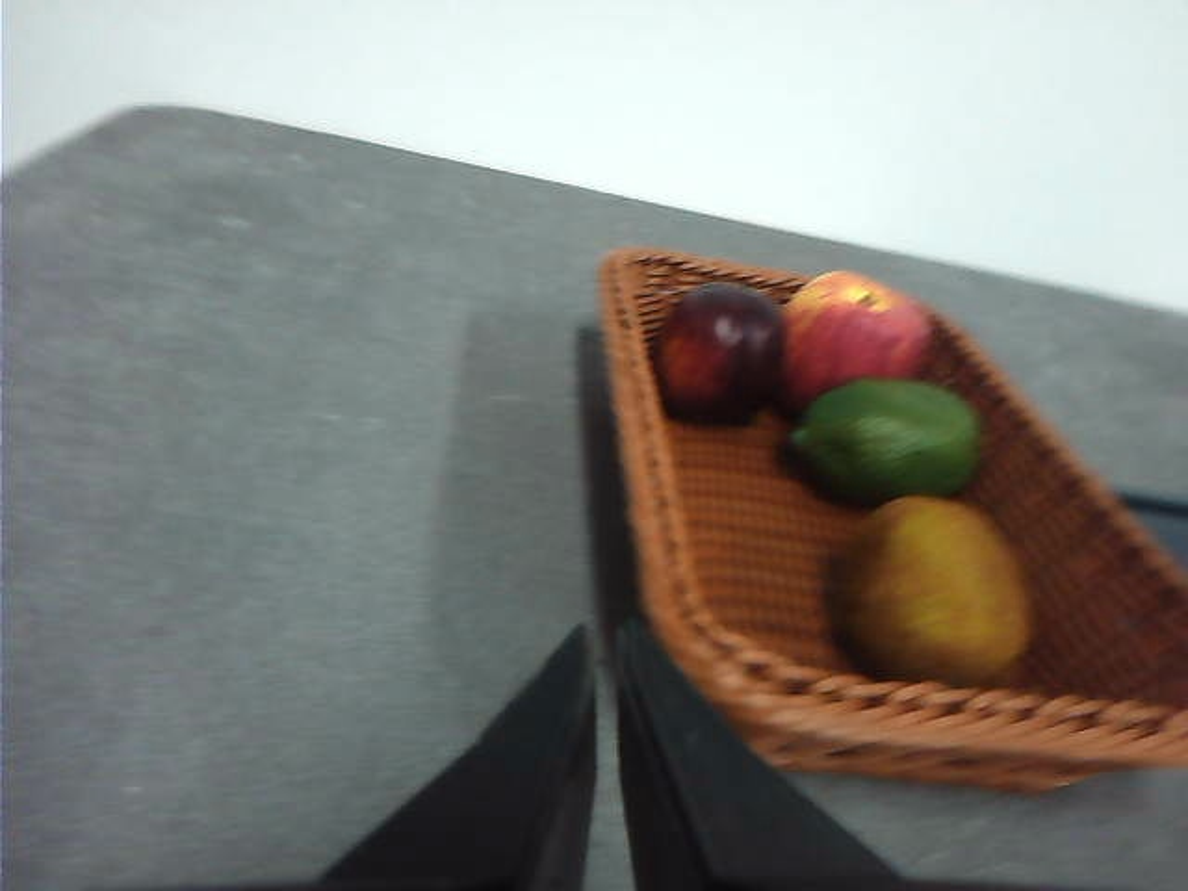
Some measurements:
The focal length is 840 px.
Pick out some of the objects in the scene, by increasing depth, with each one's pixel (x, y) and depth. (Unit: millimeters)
- yellow-brown round fruit: [927, 587]; 273 mm
- brown wicker basket: [734, 550]; 333 mm
- red apple: [717, 353]; 379 mm
- red apple: [841, 327]; 390 mm

